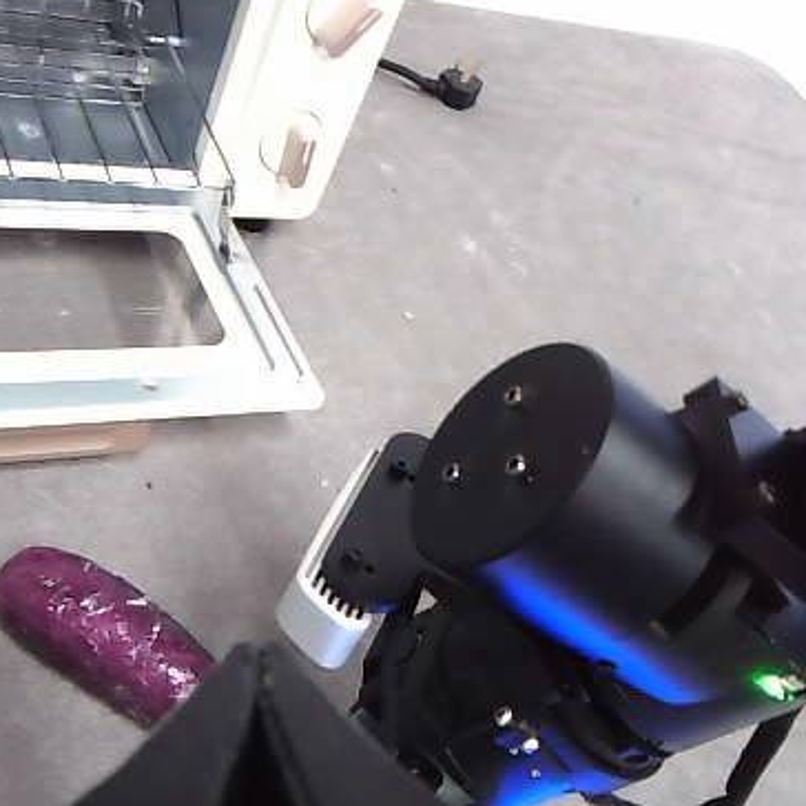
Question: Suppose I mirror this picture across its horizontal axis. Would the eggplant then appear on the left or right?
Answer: Left.

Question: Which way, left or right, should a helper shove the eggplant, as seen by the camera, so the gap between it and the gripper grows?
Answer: Left.

